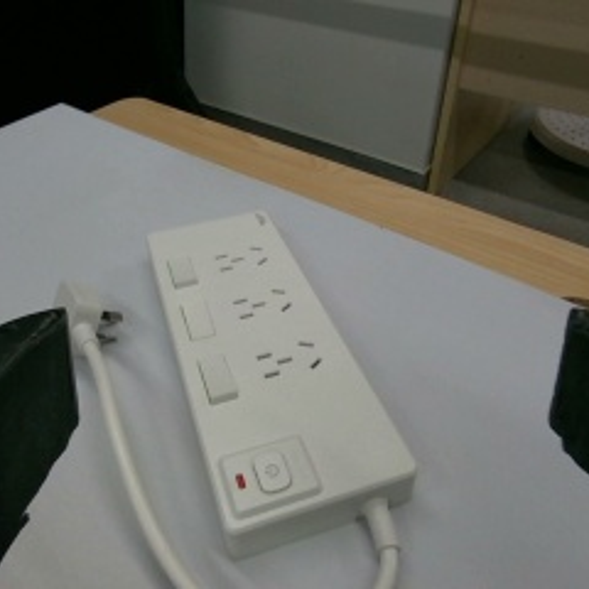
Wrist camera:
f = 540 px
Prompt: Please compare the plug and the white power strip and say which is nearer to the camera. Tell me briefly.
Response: It looks like the white power strip is nearer.

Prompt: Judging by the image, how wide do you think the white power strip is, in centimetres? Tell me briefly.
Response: I'd put it at 8.2 cm.

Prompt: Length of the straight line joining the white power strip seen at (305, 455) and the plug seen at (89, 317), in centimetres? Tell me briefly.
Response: Looks like 14.2 cm.

